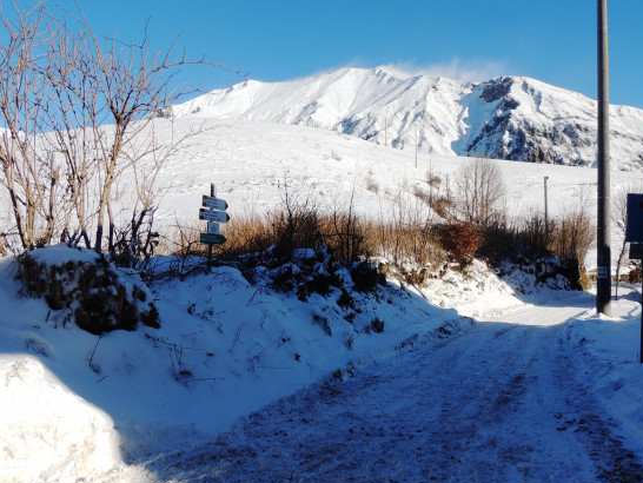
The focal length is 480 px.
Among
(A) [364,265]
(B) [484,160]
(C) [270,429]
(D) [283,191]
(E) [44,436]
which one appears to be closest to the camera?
(E) [44,436]

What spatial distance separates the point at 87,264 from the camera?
17.5 ft

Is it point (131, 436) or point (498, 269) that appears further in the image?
point (498, 269)

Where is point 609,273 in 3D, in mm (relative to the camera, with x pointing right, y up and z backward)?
(8359, -940, -13311)

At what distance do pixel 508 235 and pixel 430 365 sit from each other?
21.9 meters

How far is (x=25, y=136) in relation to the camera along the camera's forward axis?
18.9 feet

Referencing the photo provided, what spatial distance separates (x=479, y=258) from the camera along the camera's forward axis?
78.2 feet

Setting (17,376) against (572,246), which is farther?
(572,246)

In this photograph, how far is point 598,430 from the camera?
4.31 meters

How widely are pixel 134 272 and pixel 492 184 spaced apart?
1558 inches

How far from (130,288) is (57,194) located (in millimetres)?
1510

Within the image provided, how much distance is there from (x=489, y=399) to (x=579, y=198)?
2329 inches

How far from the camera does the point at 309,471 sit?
11.6 ft

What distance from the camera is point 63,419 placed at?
3.79m

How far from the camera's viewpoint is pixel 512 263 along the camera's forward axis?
2658cm

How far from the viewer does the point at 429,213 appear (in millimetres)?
21316

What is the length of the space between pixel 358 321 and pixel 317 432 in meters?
5.55

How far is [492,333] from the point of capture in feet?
36.7

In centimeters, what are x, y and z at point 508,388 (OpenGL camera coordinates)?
(243, -191, -596)

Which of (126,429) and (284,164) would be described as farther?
(284,164)

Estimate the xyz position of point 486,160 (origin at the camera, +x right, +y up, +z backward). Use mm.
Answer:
(16133, 7809, -45868)

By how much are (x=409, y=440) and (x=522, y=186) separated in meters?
64.0

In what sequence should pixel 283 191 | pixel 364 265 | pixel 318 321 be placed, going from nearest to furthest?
pixel 318 321
pixel 364 265
pixel 283 191
